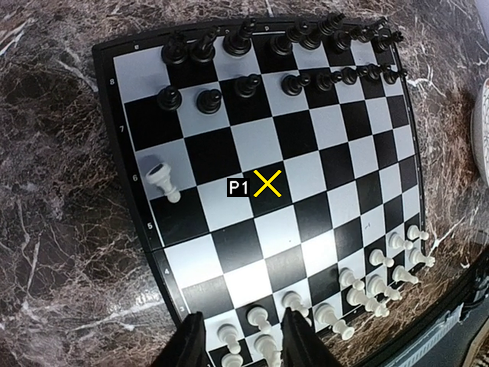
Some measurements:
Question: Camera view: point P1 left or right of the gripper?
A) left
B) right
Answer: B) right

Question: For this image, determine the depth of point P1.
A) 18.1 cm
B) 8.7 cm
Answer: A) 18.1 cm

